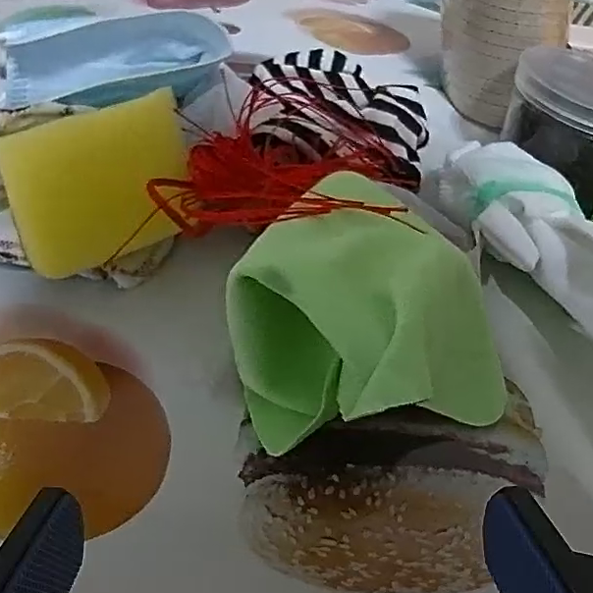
Toward the green cloth at (x=355, y=314): does the blue face mask go closer to the camera or farther from the camera?
(a) farther
(b) closer
(b)
At a 3 cm opening, is the green cloth at (x=355, y=314) too wide for the gripper fingers?
(a) Yes
(b) No
(a)
Which vertical direction in the image is the yellow sponge from the green cloth at (x=355, y=314)? Pick up or down.
(a) up
(b) down
(a)
Would the blue face mask need to be nudged right or left to be horizontally centred in the image?
(a) right
(b) left
(a)
camera fixed. does the yellow sponge move left or right to get centred horizontally?
(a) left
(b) right
(b)
Pretend the robot grabs the green cloth at (x=355, y=314) and brings it to the blue face mask. Does the gripper carry it left or right in the frame?
(a) right
(b) left
(b)
Toward the yellow sponge in the image: is the blue face mask moved up or down?
(a) up
(b) down
(b)
